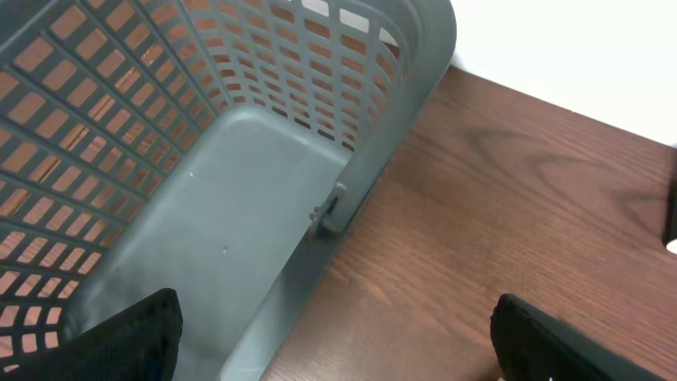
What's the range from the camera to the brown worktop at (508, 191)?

approx. 17.6 inches

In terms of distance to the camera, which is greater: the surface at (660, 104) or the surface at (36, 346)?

the surface at (660, 104)

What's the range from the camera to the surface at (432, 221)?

approx. 17.2 inches

